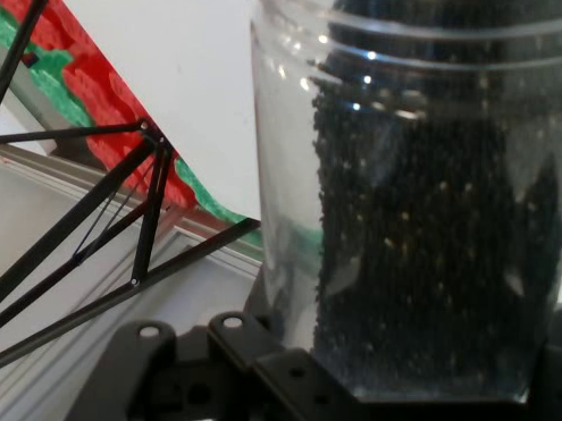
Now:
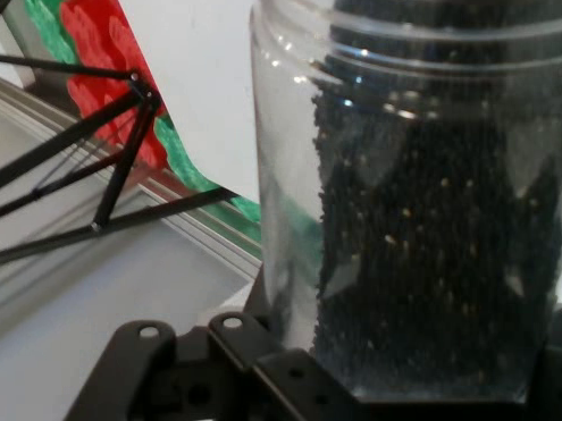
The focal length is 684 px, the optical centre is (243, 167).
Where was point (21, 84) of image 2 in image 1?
[43, 152]
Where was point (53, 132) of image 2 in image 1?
[85, 190]
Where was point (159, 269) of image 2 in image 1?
[210, 306]
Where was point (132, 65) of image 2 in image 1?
[139, 114]
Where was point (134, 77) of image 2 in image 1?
[144, 126]
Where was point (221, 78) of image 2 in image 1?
[221, 116]
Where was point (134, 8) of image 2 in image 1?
[125, 65]
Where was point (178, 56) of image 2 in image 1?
[176, 102]
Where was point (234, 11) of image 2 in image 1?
[216, 52]
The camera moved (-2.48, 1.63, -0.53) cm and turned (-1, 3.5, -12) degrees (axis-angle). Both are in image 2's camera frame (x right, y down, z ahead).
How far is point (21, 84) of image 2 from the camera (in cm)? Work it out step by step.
Match in image 1: (43, 152)
Lens distortion: small
With the camera's turn undone = (43, 152) rotated by (1, -3.5, 12) degrees = (6, 93)
Disparity in x = 6 - 21 = -15 px
Pixels from centre = 6 - 243 = -237 px
Depth = (focal length × move right - pixels from centre × move ahead) / disparity = (684 × (-2.48) - (-237) × (-0.53)) / (-15) = (-1696.32 - 125.61) / (-15) = -1821.93 / (-15) = 121.5 cm
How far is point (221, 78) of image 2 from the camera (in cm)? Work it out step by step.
Match in image 1: (221, 116)
Lens distortion: small
With the camera's turn undone = (221, 116) rotated by (1, -3.5, 12) degrees = (192, 96)
Disparity in x = 192 - 221 = -29 px
Pixels from centre = 192 - 243 = -51 px
Depth = (focal length × move right - pixels from centre × move ahead) / disparity = (684 × (-2.48) - (-51) × (-0.53)) / (-29) = (-1696.32 - 27.03) / (-29) = -1723.35 / (-29) = 59.4 cm
